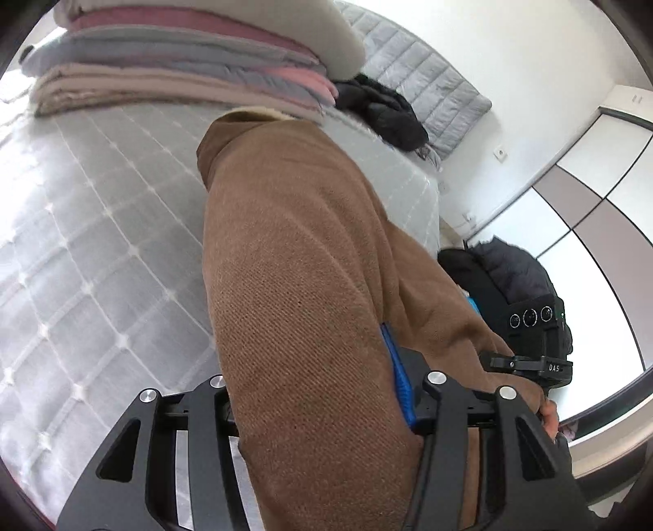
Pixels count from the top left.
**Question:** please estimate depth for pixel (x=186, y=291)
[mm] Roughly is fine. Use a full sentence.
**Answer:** The z-distance from the camera to pixel (x=186, y=291) is 256 mm.

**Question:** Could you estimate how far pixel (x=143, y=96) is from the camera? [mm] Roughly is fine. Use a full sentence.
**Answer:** The camera sees pixel (x=143, y=96) at a depth of 368 mm.

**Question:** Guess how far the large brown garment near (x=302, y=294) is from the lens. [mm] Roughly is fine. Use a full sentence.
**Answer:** The depth of the large brown garment near (x=302, y=294) is 77 mm.

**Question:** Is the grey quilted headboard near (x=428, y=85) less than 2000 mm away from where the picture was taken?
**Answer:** Yep.

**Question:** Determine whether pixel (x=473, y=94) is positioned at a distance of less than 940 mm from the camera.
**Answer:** Nope.

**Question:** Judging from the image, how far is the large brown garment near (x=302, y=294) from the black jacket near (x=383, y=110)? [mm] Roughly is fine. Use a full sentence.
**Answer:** Measured point to point, the large brown garment near (x=302, y=294) and the black jacket near (x=383, y=110) are 1287 mm apart.

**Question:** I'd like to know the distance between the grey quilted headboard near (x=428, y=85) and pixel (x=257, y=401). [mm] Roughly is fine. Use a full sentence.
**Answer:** A straight line from the grey quilted headboard near (x=428, y=85) to pixel (x=257, y=401) would be 1989 mm long.

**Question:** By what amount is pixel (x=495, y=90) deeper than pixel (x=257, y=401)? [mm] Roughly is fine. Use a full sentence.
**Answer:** Relative to pixel (x=257, y=401), pixel (x=495, y=90) is further back by 1128 mm.

